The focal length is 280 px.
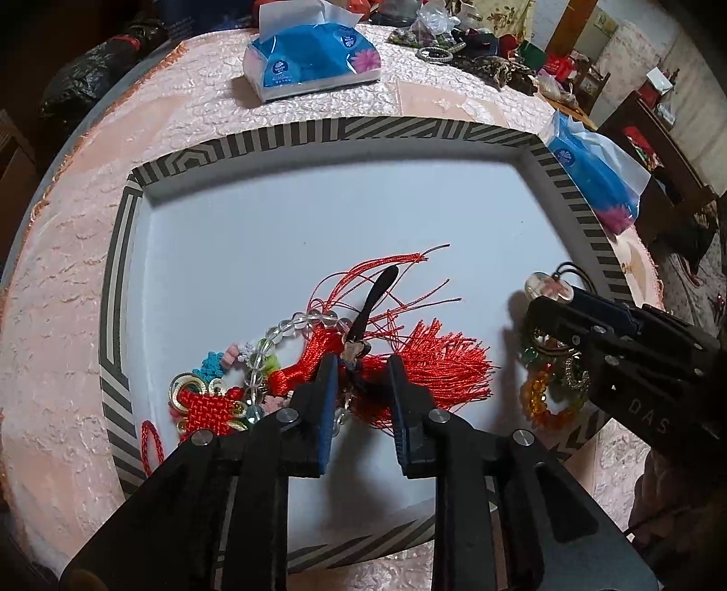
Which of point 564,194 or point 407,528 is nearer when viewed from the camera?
point 407,528

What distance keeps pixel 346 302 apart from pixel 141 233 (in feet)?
0.47

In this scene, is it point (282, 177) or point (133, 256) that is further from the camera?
point (282, 177)

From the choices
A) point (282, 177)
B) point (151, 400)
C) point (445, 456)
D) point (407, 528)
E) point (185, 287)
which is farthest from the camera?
point (282, 177)

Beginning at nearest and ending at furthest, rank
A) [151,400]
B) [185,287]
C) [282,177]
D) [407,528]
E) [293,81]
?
[407,528]
[151,400]
[185,287]
[282,177]
[293,81]

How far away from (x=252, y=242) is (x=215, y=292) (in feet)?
0.12

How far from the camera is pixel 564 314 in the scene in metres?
0.12

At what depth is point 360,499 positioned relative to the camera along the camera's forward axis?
0.366 ft

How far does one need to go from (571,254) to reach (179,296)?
28.7 cm

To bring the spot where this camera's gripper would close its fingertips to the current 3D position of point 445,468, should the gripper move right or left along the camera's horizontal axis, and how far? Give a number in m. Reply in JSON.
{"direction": "right", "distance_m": 0.021}

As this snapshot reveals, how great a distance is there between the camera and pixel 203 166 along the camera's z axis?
0.15 metres

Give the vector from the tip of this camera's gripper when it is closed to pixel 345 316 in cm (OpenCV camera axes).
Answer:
(-0.7, -2.5, 1.3)

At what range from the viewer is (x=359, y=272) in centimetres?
15.4

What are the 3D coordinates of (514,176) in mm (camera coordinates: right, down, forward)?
(139, -109, 207)

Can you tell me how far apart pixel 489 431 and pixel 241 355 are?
0.14 metres

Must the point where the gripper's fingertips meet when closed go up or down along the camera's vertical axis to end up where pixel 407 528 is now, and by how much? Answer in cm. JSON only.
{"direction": "down", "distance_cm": 6.5}

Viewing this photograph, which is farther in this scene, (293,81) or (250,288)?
(293,81)

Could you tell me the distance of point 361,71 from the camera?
0.22m

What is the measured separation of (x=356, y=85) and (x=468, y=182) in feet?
0.56

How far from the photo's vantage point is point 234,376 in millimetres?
126

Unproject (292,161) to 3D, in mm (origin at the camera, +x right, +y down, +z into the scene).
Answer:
(-45, -93, 171)

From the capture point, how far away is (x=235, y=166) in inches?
6.26

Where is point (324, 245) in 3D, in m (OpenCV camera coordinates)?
(-0.020, -0.030, 0.157)

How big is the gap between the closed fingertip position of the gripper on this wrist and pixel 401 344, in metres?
0.03

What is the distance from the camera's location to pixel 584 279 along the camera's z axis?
17.6cm

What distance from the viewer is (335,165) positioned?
0.18 m

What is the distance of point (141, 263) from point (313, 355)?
125 mm
